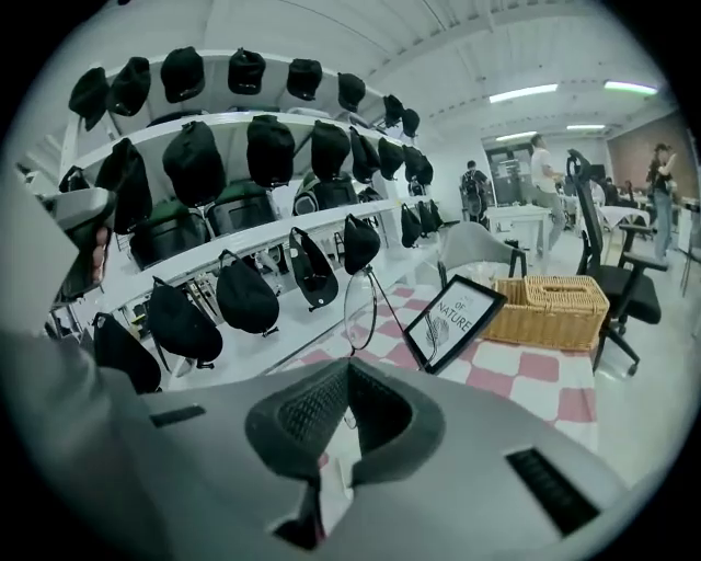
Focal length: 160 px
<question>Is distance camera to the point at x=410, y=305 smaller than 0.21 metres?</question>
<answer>no</answer>
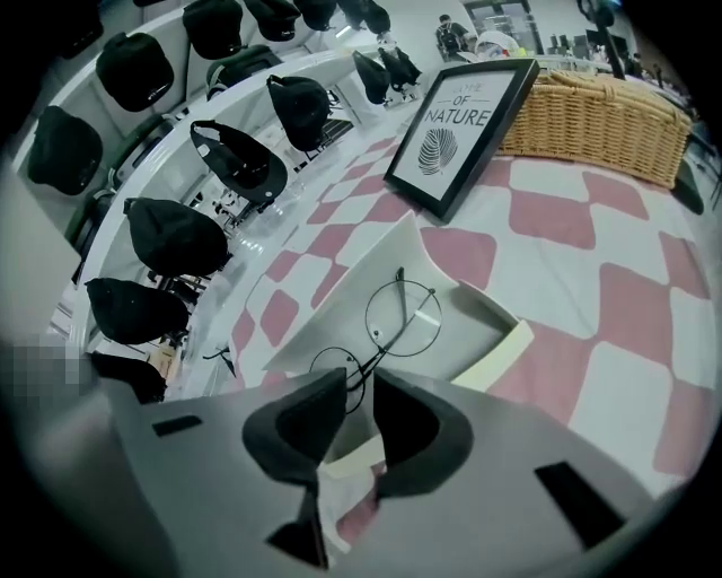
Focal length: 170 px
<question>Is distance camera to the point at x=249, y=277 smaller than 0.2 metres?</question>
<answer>no</answer>
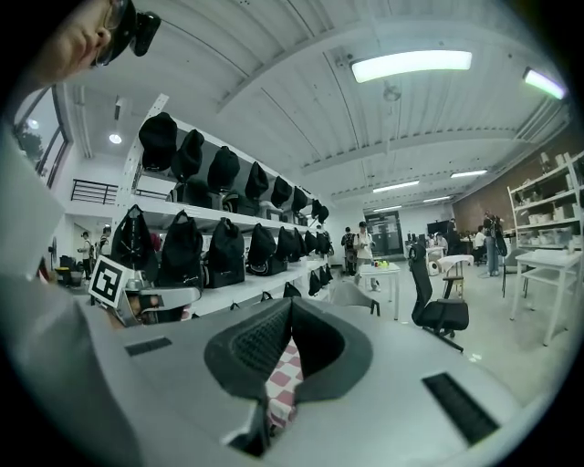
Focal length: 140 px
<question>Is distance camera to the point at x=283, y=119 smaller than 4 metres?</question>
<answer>yes</answer>
